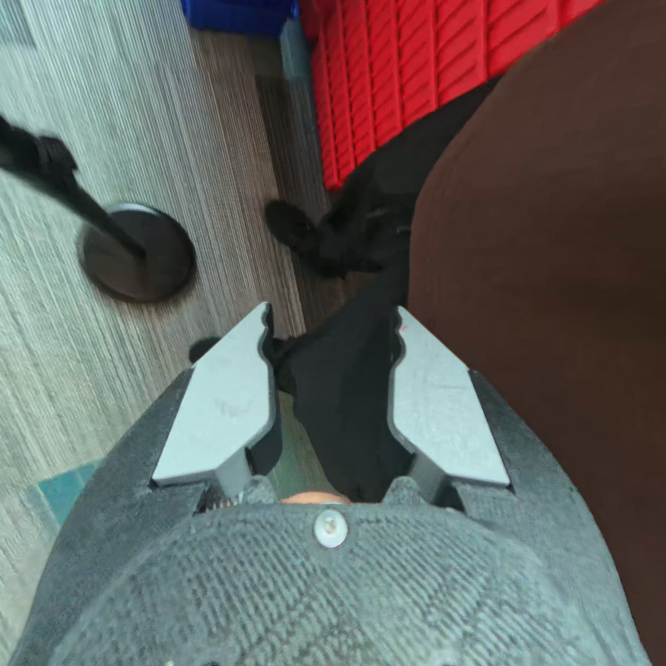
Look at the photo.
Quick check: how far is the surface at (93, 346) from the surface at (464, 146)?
0.865 m

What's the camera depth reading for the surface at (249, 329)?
0.111 m

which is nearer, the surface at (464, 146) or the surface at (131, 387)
the surface at (464, 146)

